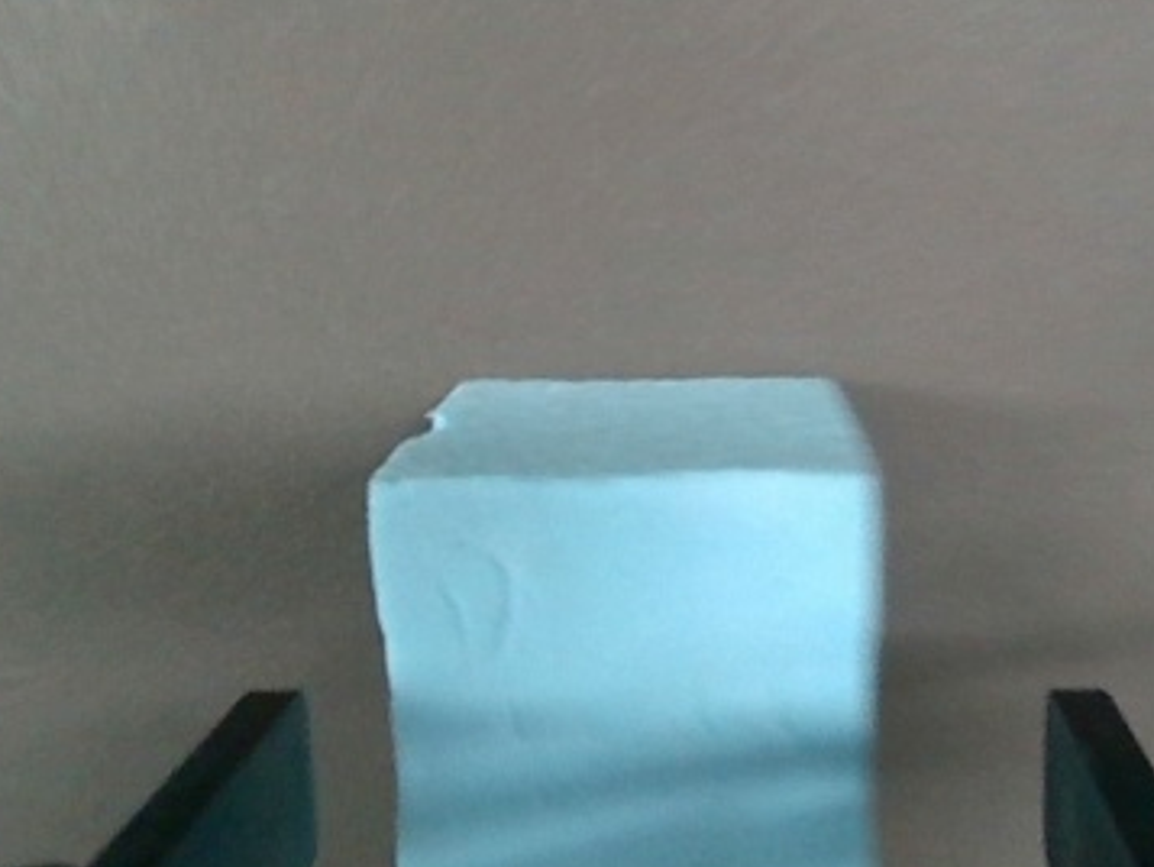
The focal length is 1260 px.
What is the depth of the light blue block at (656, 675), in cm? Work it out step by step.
Actual size ≈ 5.6 cm
Endpoints: (391, 679), (873, 672)
Size in pixels = sqrt((873 - 391)^2 + (679 - 672)^2) = 482 px
Distance = focal length * actual size / size in pixels = 1260 * 5.6 / 482 = 14.6 cm
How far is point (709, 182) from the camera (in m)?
0.198
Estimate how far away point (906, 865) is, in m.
0.215
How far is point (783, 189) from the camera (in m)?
0.198
